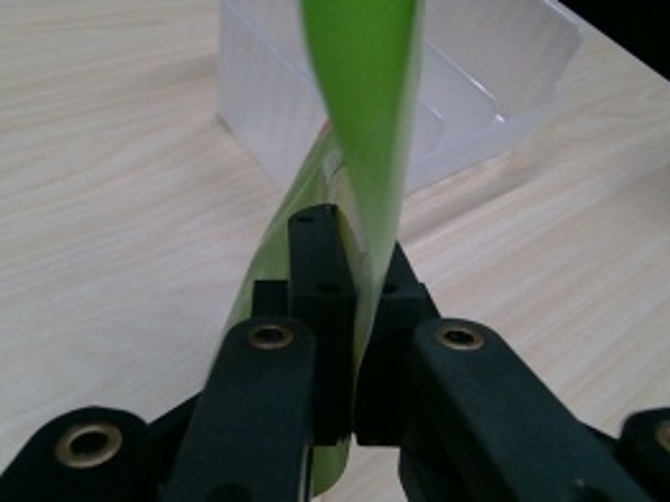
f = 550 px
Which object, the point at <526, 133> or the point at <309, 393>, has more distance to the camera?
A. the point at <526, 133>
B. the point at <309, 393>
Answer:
A.
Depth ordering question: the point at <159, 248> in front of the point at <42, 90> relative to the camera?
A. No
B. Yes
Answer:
B.
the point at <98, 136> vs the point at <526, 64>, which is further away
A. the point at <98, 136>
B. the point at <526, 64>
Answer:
B.
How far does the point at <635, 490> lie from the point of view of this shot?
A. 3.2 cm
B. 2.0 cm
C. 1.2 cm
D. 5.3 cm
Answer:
D.
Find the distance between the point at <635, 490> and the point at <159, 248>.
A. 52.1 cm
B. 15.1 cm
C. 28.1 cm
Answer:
C.
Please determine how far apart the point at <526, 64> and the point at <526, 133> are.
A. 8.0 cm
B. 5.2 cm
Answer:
B.
